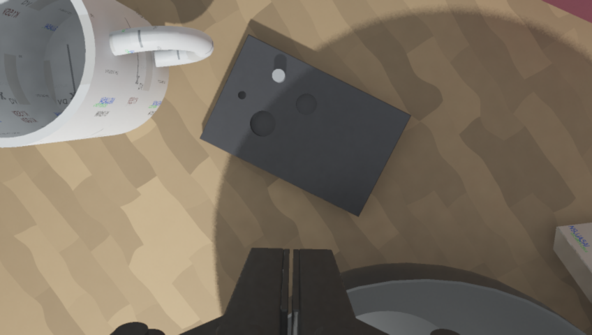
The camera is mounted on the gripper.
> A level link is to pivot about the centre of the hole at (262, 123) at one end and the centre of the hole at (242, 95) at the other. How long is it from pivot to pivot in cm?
2 centimetres
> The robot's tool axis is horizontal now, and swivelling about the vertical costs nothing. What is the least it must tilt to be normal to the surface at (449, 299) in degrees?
43 deg
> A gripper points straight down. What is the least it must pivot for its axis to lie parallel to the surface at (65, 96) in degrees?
90 deg
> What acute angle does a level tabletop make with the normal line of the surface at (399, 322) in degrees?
90 deg
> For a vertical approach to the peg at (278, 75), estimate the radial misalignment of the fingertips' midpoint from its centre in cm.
6 centimetres
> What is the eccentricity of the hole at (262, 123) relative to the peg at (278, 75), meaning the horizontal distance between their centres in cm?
3 centimetres
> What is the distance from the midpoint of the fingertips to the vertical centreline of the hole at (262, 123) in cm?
4 centimetres
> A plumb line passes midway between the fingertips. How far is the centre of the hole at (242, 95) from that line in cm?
6 centimetres
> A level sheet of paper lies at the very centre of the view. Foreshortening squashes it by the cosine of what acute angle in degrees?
7 deg
